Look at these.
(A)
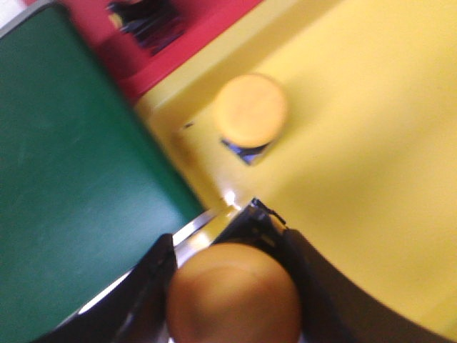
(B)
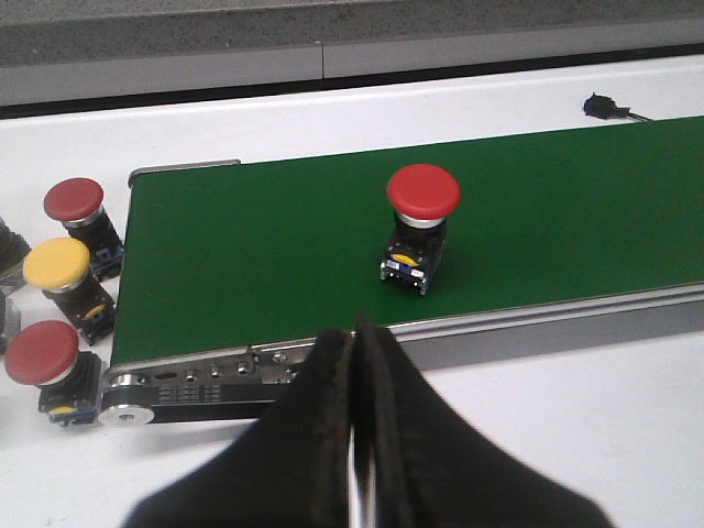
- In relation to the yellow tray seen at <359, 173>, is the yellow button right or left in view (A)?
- Left.
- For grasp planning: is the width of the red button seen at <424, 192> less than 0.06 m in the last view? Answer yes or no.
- Yes.
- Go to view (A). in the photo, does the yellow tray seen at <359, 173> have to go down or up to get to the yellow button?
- Up.
